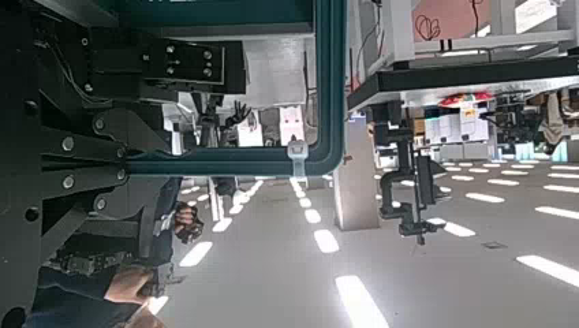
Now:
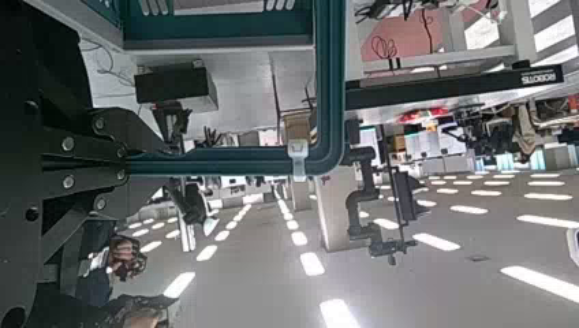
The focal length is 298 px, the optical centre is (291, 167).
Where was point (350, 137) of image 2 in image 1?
[391, 118]
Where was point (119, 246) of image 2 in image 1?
[182, 211]
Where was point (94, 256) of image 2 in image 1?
[166, 217]
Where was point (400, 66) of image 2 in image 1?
[451, 47]
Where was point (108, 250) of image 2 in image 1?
[173, 213]
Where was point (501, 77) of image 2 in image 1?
[557, 63]
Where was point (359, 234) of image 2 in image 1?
[392, 213]
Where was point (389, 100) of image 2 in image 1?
[439, 82]
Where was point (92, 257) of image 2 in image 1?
[164, 218]
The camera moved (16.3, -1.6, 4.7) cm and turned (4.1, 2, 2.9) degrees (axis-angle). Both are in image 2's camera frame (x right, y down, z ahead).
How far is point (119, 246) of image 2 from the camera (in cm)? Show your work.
Match in image 1: (182, 211)
Lens distortion: small
Without the rotation = (182, 211) rotated by (-4.1, -2, -2.9) degrees = (171, 240)
Parallax in x = 171 - 119 = 52 px
Pixels from centre = 171 - 291 = -120 px
Depth = (focal length · move right - pixels from centre · move ahead) / parallax = (298 · 16.3 - (-120) · 4.7) / 52 = (4857.4 - (-564)) / 52 = 5421.4 / 52 = 104.3 cm
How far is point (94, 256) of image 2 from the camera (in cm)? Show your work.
Match in image 1: (166, 217)
Lens distortion: small
Without the rotation = (166, 217) rotated by (-4.1, -2, -2.9) degrees = (155, 247)
Parallax in x = 155 - 94 = 61 px
Pixels from centre = 155 - 291 = -136 px
Depth = (focal length · move right - pixels from centre · move ahead) / parallax = (298 · 16.3 - (-136) · 4.7) / 61 = (4857.4 - (-639.2)) / 61 = 5496.6 / 61 = 90.1 cm
